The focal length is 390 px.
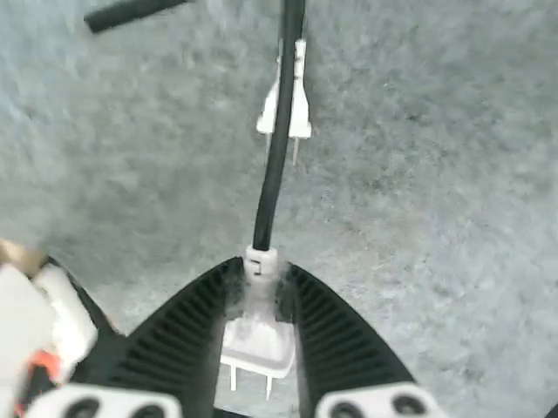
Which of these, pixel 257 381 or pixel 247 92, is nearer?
pixel 247 92

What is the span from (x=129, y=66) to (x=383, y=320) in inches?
7.60

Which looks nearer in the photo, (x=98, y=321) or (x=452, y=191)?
(x=452, y=191)

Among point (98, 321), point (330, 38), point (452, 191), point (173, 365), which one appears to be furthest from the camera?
point (98, 321)

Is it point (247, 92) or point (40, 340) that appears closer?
point (247, 92)

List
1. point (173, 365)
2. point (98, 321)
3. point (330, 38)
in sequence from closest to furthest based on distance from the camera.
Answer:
1. point (173, 365)
2. point (330, 38)
3. point (98, 321)

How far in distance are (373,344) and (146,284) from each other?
17.7 cm

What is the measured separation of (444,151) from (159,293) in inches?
7.06

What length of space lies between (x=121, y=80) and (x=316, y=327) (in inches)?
5.89

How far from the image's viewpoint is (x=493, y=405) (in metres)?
0.257

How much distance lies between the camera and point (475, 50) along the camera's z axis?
168 mm

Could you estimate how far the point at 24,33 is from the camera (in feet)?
0.587

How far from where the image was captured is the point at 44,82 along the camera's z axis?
0.618 feet

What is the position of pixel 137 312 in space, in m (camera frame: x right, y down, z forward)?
(-0.093, 0.064, 0.246)

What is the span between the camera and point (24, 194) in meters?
0.216

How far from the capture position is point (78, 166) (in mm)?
207

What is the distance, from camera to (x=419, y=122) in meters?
0.183

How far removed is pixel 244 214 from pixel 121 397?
0.470 ft

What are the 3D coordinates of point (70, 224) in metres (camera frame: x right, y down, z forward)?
(-0.122, 0.008, 0.222)

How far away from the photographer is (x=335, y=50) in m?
0.173

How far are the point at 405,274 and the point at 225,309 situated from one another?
0.137m

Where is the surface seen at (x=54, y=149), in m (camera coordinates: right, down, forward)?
(-0.119, -0.031, 0.203)

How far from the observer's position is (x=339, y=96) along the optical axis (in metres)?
0.181
